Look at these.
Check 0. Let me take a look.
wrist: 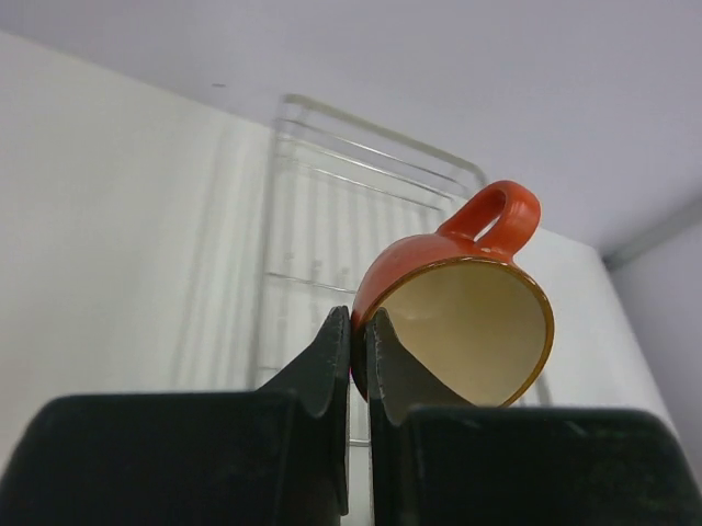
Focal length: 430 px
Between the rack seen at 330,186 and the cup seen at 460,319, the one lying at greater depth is the rack.
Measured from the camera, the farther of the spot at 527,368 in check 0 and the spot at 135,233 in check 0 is the spot at 135,233 in check 0.
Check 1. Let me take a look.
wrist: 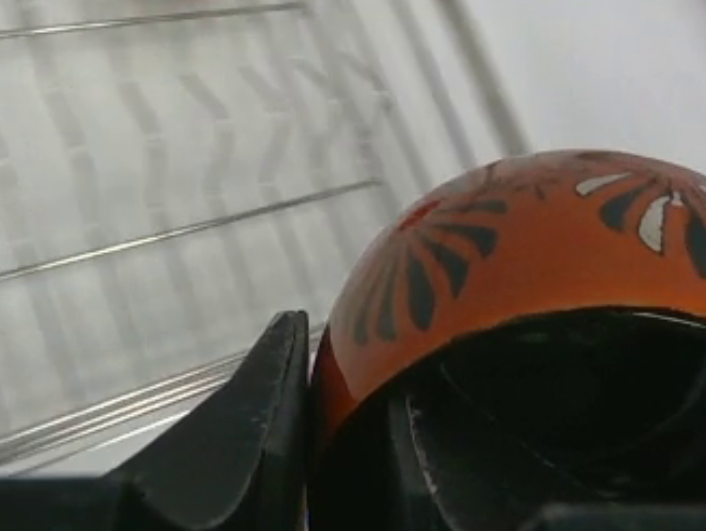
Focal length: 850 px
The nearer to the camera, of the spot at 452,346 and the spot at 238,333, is the spot at 452,346.
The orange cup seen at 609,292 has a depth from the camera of 9.4 cm.
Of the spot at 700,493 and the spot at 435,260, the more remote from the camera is the spot at 700,493.
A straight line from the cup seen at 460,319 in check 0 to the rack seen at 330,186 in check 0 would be 49.7 cm long.
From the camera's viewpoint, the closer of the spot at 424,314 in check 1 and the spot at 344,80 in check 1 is the spot at 424,314 in check 1.
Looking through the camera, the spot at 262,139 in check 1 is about 44.8 cm away.
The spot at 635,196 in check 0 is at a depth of 82.0 cm.
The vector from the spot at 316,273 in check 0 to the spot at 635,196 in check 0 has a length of 67.2 cm.
